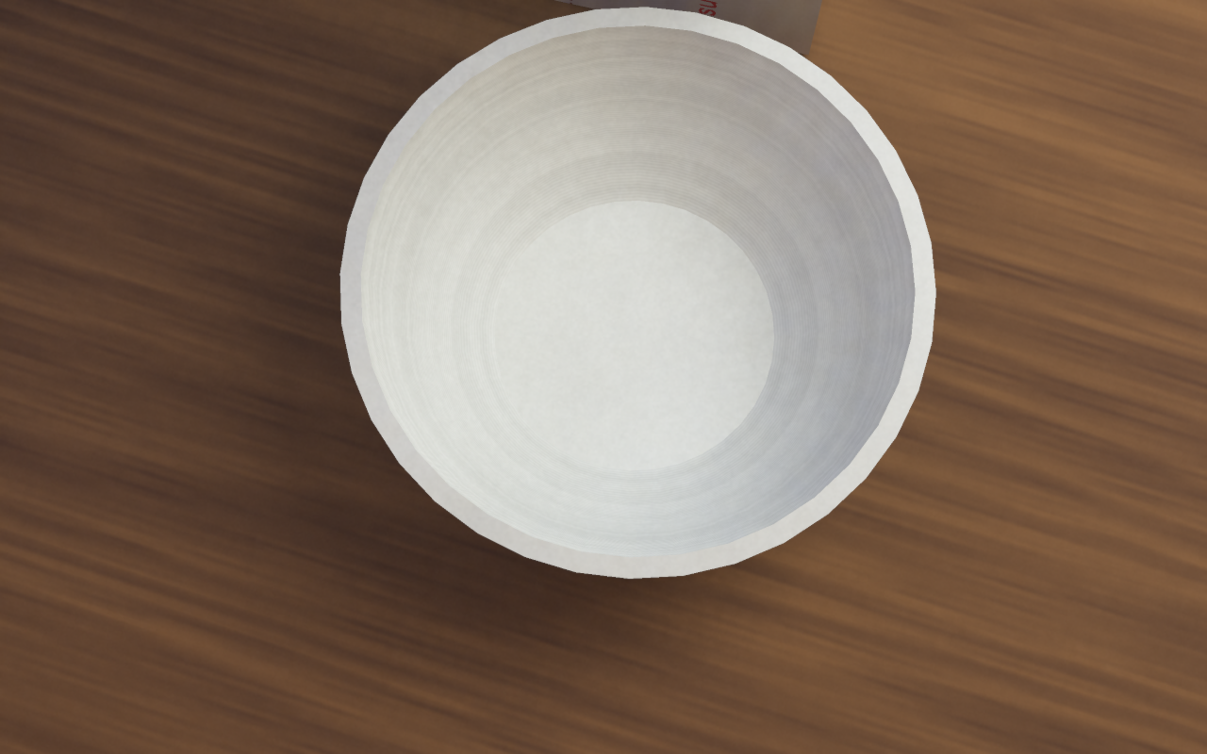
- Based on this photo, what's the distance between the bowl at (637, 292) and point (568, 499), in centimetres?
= 4
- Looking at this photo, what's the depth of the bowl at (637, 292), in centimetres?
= 34
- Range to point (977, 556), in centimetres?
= 33
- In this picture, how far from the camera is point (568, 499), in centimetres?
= 32
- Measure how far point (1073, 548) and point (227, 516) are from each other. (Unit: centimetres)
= 13
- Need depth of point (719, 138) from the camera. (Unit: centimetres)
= 34
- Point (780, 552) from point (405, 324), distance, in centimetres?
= 7
